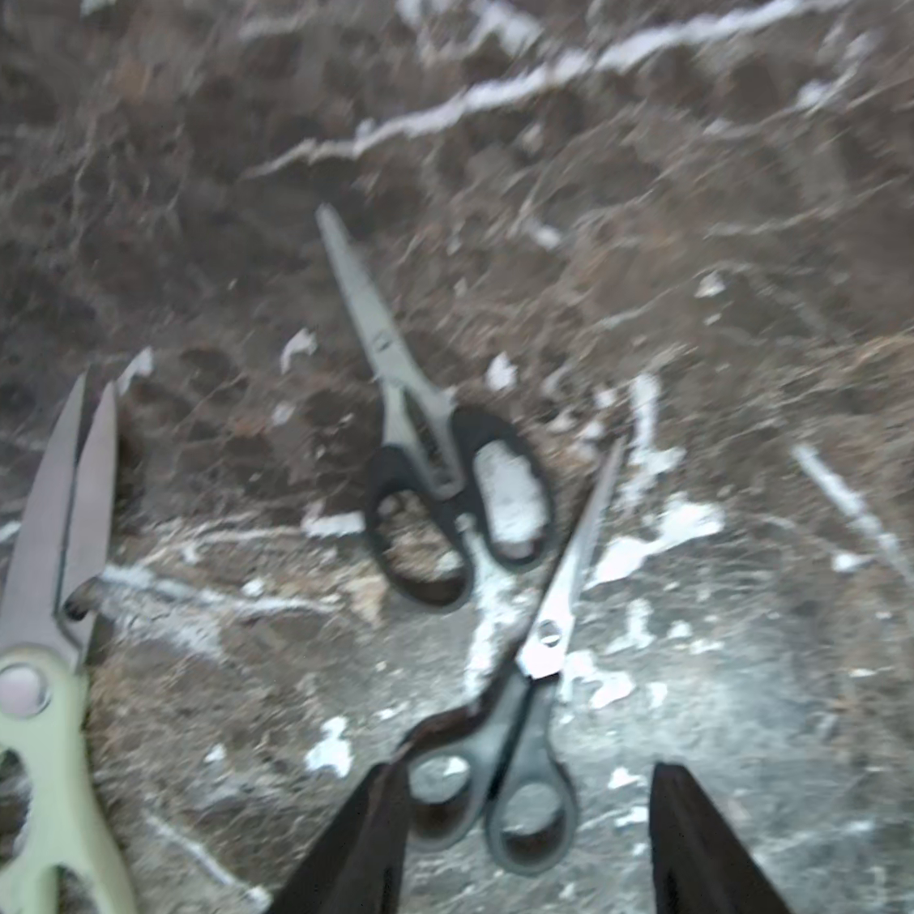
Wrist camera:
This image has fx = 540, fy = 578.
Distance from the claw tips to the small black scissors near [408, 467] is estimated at 97 mm.
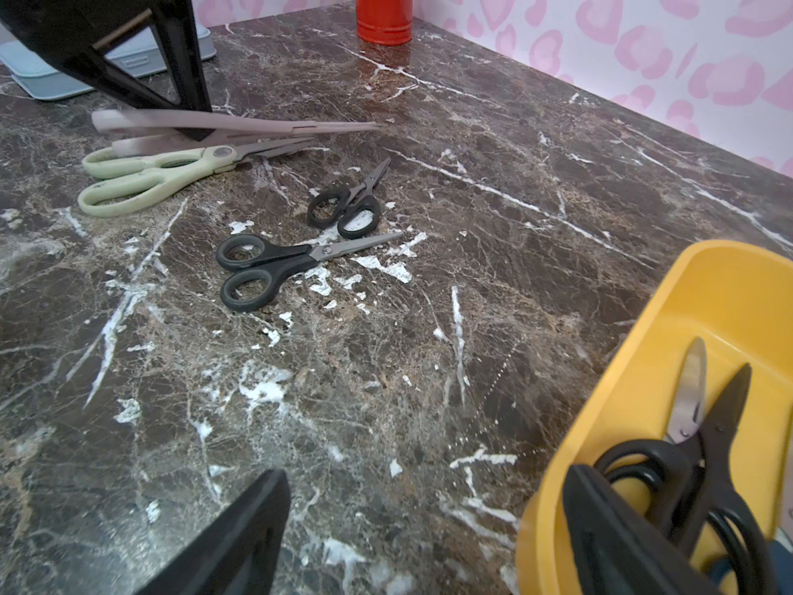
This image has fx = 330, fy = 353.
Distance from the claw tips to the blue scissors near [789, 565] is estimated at 196 mm.
